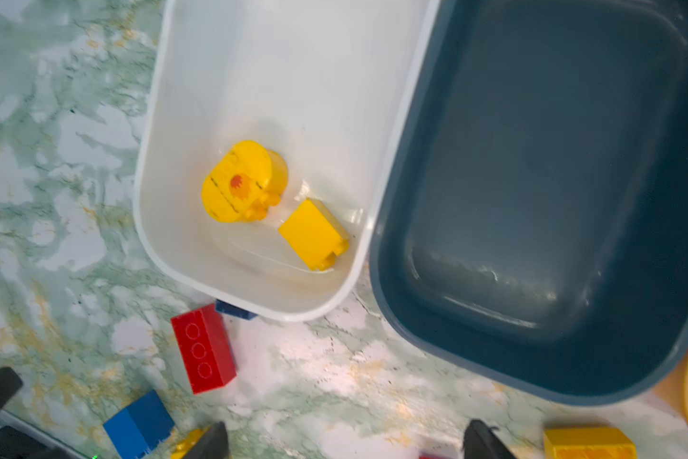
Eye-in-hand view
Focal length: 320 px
- On a mirror-reversed display of this view, which side of the blue brick seen at (139, 426) would the yellow lego seen at (591, 456) show up on, left or right?
a) left b) right
- a
- If someone at the camera is told to take the rightmost of the two, which do they pick, the yellow lego seen at (591, 456) or the studs-up red brick seen at (200, 333)?
a) the yellow lego b) the studs-up red brick
- a
- Which side of the image is free of the blue brick seen at (139, 426), left or right?
a) left b) right
- b
- If your eyes travel up the frame, which of the yellow lego seen at (591, 456) or the studs-up red brick seen at (200, 333) is the final one they meet?
a) the yellow lego b) the studs-up red brick
- b
- Within the frame, could more equal-width items be lined up side by side to the right of the studs-up red brick seen at (200, 333) than to its left?
a) yes b) no
- a
